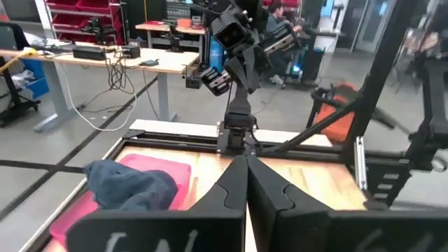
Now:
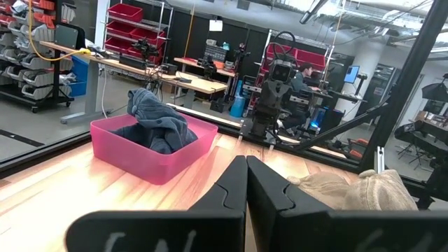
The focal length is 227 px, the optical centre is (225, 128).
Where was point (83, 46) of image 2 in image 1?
[26, 44]
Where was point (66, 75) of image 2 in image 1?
[22, 74]
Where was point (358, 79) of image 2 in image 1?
[335, 11]
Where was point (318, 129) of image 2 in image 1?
[300, 72]
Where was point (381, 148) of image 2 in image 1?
[361, 138]
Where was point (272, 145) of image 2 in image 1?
[253, 154]
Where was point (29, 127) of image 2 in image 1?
[2, 146]
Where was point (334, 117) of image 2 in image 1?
[315, 58]
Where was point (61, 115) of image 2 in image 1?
[33, 123]
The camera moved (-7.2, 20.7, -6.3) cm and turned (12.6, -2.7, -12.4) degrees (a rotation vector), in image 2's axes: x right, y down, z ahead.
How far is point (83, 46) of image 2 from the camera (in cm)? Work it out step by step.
Same point in image 1: (26, 44)
Lens distortion: small
Without the rotation = (26, 44) rotated by (-12.6, 2.7, 12.4) degrees = (72, 64)
Disparity in y = 64 - 46 = 18 px
Pixels from centre = 64 - 128 = -64 px
Depth = (focal length · move down - pixels from centre · move ahead) / disparity = (227 · 20.7 - (-64) · (-6.3)) / 18 = (4698.9 - 403.2) / 18 = 4295.7 / 18 = 238.6 cm
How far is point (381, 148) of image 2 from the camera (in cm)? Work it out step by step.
Same point in image 1: (361, 138)
Lens distortion: small
Without the rotation = (361, 138) rotated by (-12.6, 2.7, 12.4) degrees = (372, 223)
Disparity in y = 223 - 148 = 75 px
Pixels from centre = 223 - 128 = 95 px
Depth = (focal length · move down - pixels from centre · move ahead) / disparity = (227 · 20.7 - 95 · (-6.3)) / 75 = (4698.9 - (-598.5)) / 75 = 5297.4 / 75 = 70.6 cm
